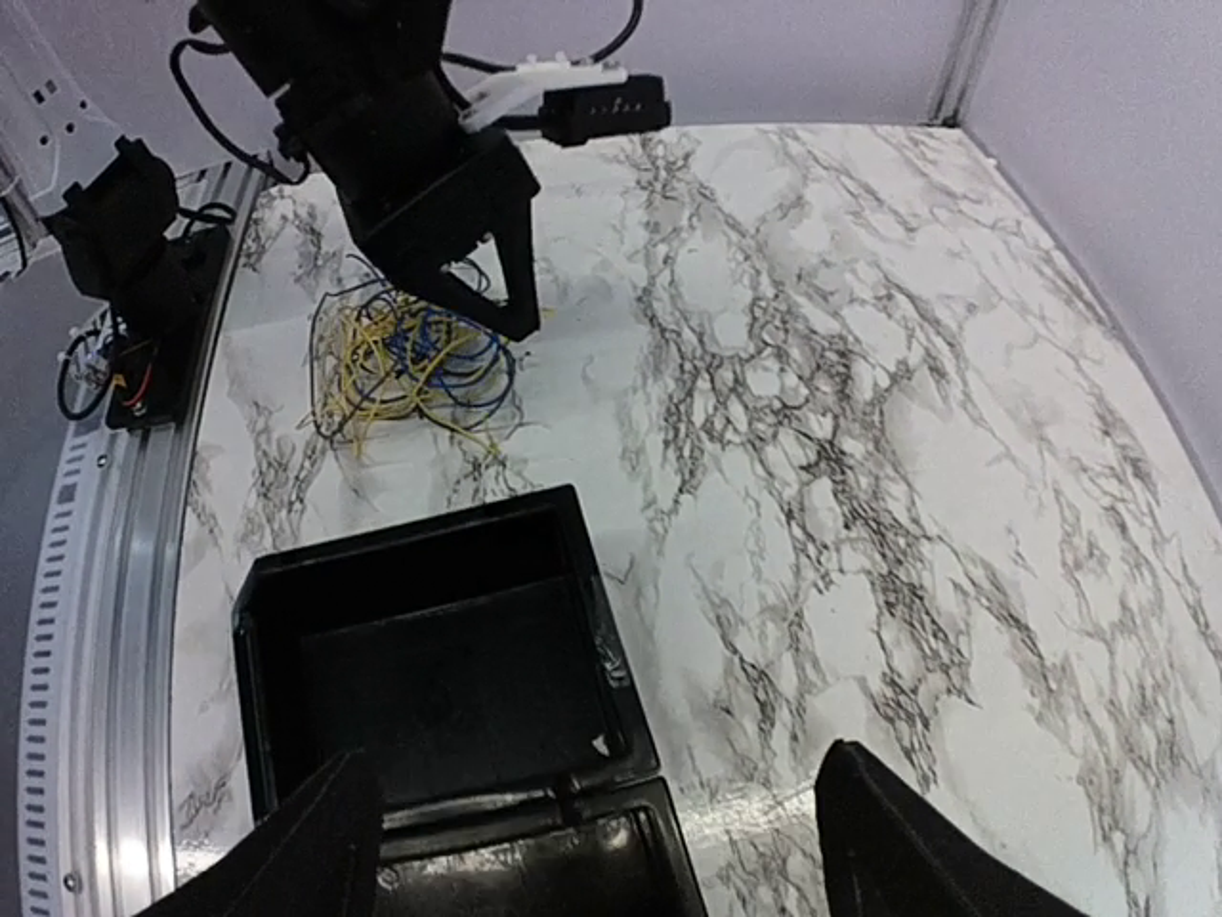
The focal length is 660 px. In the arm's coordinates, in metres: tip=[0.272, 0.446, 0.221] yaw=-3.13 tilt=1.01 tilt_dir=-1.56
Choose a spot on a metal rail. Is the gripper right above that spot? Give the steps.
Metal rail: pixel (96, 845)
Going straight down, the gripper lands at: (602, 805)
Offset right in the image: about -0.279 m
Offset up in the image: about -0.057 m
Image right, in the arm's axes = (cos(yaw), sin(yaw)) = (cos(-3.13), sin(-3.13)) = (-1.000, -0.012)
Image up, in the arm's axes = (-sin(yaw), cos(yaw)) = (0.012, -1.000)
Move = offset right * image right + offset up * image up = -0.279 * (-1.000, -0.012) + (-0.057) * (0.012, -1.000) = (0.278, 0.060) m
New position = tip + move = (0.272, 0.446) + (0.278, 0.060) = (0.550, 0.506) m
Length of the move = sqrt(0.278^2 + 0.060^2) = 0.284 m
Lined up (within 0.02 m)? 0.284 >= 0.02, so no
